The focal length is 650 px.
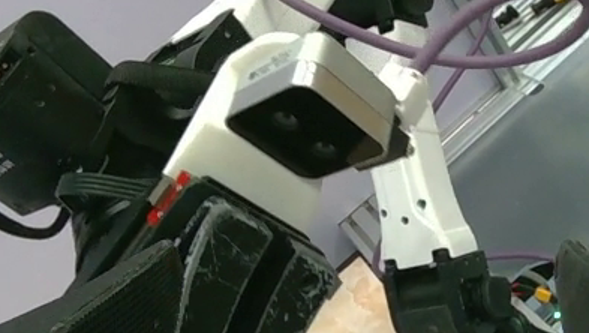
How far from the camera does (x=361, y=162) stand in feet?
0.730

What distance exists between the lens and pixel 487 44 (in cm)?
80.2

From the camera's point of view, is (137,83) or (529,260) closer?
(137,83)

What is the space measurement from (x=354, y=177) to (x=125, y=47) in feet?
1.066

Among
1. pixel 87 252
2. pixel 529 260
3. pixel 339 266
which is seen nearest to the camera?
pixel 87 252

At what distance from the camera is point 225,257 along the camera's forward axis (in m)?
0.201

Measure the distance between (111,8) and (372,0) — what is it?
296 millimetres

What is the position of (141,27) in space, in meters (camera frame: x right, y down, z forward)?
(-0.154, -0.141, 0.684)

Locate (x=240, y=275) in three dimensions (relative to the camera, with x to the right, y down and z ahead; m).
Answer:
(-0.016, 0.034, 0.205)

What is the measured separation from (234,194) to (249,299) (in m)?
0.035

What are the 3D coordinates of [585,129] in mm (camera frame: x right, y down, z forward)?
(329, -42, 700)

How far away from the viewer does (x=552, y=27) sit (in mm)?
859

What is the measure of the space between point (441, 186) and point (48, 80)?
0.328m

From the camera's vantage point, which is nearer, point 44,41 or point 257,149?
point 257,149

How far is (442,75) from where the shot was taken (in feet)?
2.683

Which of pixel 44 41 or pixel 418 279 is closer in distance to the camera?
pixel 44 41

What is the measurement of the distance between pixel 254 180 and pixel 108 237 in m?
0.052

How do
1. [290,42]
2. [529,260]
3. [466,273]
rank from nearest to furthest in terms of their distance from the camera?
[290,42] → [466,273] → [529,260]

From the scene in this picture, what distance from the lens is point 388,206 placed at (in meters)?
0.518

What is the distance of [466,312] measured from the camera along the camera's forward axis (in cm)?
48.2

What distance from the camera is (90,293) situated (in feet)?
0.372

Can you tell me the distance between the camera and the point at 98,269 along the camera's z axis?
22.0cm

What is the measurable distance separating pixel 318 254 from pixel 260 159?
0.038 m
